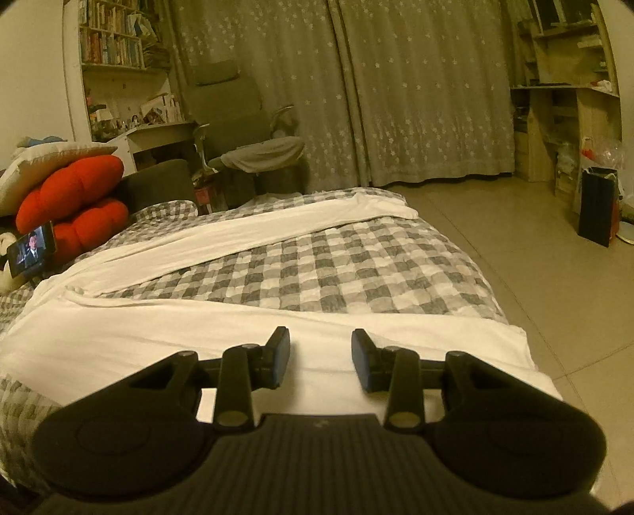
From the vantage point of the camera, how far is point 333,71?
5.023ft

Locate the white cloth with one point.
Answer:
[246,337]

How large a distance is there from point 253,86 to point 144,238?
1.58 meters

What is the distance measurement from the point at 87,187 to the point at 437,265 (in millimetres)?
735

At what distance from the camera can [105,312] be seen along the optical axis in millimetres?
247

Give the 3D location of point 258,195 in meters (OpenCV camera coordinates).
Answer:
(-0.342, -0.398, 1.685)

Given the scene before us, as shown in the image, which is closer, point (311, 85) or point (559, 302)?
point (559, 302)

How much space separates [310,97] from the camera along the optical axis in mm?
1639

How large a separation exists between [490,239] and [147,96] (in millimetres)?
2244

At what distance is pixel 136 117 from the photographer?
59.64 inches

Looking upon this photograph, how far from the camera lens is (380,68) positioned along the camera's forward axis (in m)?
1.50

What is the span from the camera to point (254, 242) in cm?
32.3

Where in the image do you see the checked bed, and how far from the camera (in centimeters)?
[357,269], 24.2 centimeters

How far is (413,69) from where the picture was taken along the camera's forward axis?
1.47 m

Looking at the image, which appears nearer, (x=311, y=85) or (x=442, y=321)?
(x=442, y=321)

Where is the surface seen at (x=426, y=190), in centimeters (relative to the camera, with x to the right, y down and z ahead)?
(68.6, -45.4, 171.6)

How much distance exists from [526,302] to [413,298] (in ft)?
2.38

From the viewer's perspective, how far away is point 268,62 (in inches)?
61.10

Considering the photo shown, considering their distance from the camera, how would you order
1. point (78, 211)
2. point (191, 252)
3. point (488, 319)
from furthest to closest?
point (78, 211) → point (191, 252) → point (488, 319)
